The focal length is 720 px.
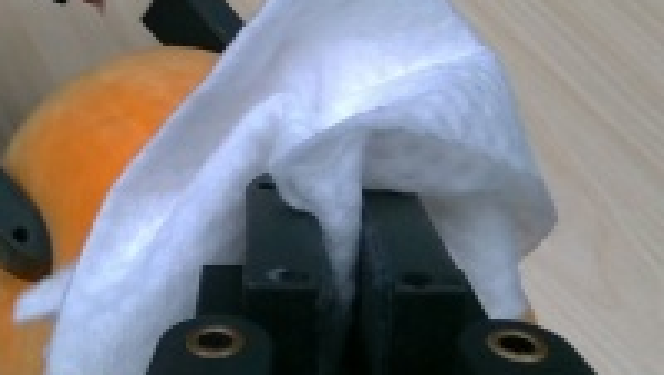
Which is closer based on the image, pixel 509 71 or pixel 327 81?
pixel 327 81

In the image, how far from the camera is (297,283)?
73 mm

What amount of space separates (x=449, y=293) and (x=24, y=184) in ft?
0.334

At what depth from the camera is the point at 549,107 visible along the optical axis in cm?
29.8

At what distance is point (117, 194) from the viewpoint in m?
0.094

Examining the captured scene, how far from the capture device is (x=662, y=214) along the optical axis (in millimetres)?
272

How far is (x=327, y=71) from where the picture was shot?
99 mm

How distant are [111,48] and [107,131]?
201mm

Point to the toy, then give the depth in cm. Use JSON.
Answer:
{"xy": [91, 137], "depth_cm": 11.5}

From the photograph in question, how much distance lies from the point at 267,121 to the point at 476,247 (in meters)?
0.034

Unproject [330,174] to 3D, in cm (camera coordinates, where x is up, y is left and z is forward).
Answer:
(0.2, 0.0, 8.9)

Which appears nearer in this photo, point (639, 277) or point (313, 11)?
point (313, 11)

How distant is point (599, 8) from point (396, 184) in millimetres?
277

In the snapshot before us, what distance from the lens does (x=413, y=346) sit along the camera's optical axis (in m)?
0.075

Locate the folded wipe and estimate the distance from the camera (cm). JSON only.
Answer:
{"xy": [346, 107], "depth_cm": 9.7}

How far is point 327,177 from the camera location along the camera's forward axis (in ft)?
0.291

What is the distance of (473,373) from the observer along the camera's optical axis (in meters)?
0.067

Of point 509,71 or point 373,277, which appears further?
point 509,71

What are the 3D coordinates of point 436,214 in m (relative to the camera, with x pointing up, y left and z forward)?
(-0.004, -0.014, 0.100)
